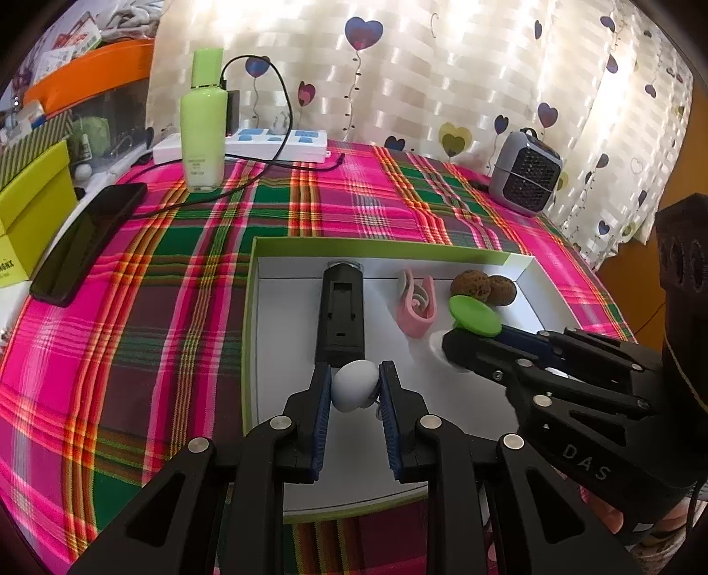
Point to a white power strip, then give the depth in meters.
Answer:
[274, 144], 0.293 meters

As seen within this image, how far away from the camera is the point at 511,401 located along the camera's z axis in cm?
9.1

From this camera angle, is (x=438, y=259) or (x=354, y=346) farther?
(x=438, y=259)

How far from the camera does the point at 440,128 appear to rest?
0.451 meters

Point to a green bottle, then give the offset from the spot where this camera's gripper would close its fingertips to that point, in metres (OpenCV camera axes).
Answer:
(203,120), offset (-0.138, -0.201, 0.050)

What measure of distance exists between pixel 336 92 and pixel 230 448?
1.643ft

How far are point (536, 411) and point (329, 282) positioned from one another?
125 millimetres

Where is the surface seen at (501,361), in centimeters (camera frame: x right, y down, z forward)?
(6.7, 2.8, 10.9)

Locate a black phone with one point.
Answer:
[88, 241]

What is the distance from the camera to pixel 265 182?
0.265 m

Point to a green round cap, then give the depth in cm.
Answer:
(474,315), 13.4 cm

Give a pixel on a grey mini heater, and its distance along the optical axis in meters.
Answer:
[527,173], 0.326 meters

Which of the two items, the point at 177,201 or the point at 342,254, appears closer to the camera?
the point at 342,254

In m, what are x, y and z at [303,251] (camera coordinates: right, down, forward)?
(-0.031, -0.031, 0.166)

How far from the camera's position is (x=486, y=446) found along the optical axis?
0.221ft

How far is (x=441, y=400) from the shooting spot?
0.478 ft

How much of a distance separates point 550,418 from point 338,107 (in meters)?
0.504

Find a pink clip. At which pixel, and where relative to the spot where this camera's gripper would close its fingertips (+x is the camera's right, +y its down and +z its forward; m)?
(416,301), offset (0.040, -0.034, 0.038)

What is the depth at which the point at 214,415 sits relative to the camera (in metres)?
0.115

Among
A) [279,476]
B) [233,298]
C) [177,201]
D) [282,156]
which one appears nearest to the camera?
[279,476]

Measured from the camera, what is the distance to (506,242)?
28.7 centimetres

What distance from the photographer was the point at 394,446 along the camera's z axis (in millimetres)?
73

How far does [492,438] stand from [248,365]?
0.465 feet
